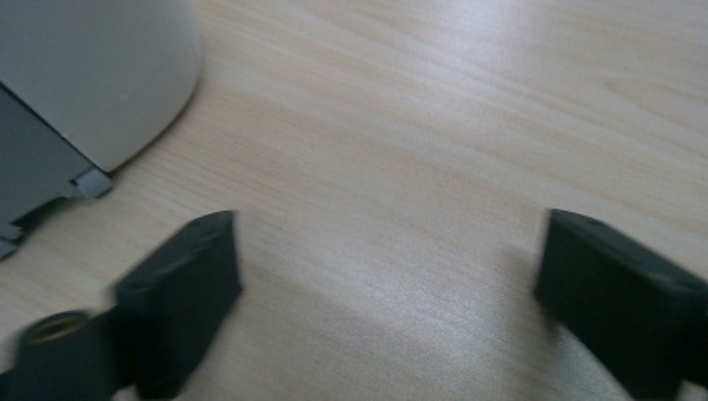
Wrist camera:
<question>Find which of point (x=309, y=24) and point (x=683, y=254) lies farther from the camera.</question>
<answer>point (x=309, y=24)</answer>
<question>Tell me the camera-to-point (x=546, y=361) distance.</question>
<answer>about 9.5 centimetres</answer>
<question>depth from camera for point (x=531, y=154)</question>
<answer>about 12.5 centimetres</answer>
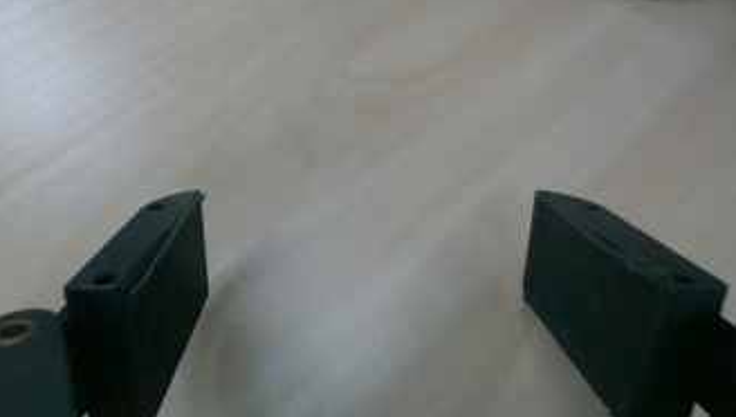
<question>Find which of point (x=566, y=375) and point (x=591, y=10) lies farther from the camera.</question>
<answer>point (x=591, y=10)</answer>
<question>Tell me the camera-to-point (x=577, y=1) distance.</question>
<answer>about 17.3 centimetres</answer>
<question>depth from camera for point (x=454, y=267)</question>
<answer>about 12.1 centimetres</answer>
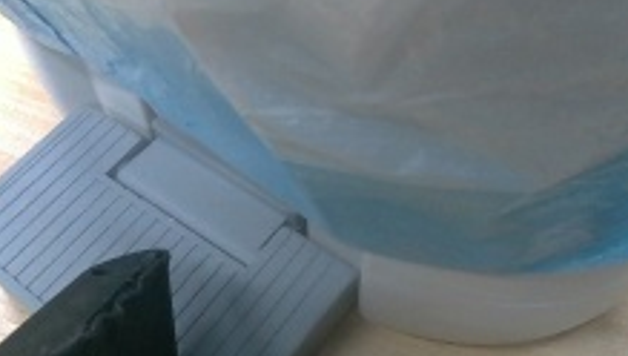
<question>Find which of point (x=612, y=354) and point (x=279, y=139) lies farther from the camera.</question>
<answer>point (x=612, y=354)</answer>
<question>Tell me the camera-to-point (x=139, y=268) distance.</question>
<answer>about 8.2 centimetres</answer>
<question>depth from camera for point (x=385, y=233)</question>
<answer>about 7.1 centimetres</answer>
